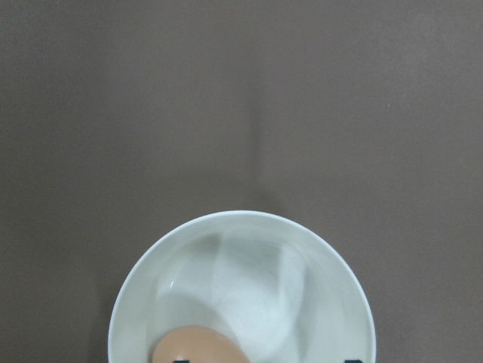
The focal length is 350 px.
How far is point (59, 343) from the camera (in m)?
0.200
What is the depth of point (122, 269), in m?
0.203
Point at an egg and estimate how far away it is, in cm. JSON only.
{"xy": [200, 346], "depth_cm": 17.7}
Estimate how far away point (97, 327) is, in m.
0.201
